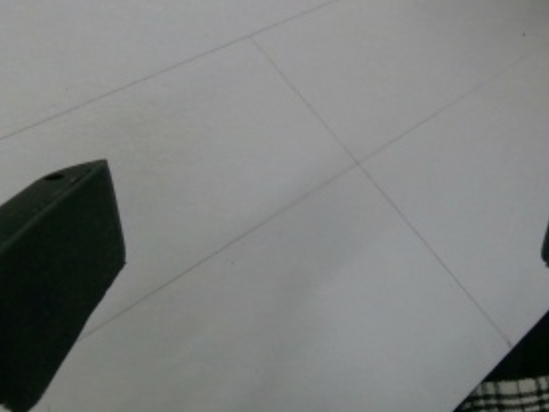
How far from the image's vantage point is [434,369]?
173 millimetres

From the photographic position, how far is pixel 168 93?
0.700ft

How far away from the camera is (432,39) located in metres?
0.253

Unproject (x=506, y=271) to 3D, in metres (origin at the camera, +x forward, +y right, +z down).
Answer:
(0.196, 0.110, 0.031)

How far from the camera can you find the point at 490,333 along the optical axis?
18.2 centimetres

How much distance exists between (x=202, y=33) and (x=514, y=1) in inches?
8.15

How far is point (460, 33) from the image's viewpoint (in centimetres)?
25.9

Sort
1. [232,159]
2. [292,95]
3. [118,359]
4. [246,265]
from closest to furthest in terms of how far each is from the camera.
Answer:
[118,359], [246,265], [232,159], [292,95]

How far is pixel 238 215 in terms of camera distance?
0.191 m

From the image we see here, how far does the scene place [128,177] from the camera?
0.630ft

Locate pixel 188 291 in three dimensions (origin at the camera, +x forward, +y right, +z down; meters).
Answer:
(0.174, -0.034, 0.034)

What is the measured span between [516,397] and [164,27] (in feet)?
0.861

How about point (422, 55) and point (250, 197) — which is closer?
point (250, 197)

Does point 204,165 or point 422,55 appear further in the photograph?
point 422,55

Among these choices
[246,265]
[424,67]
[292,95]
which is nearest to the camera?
[246,265]

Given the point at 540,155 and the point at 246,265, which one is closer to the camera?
the point at 246,265

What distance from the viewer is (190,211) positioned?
0.189 meters

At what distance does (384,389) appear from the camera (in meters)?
0.167

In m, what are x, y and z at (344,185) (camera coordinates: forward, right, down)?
(0.204, 0.033, -0.010)

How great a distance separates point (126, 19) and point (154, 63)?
3.1 cm

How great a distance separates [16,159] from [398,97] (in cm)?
18.4

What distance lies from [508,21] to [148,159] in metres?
0.239
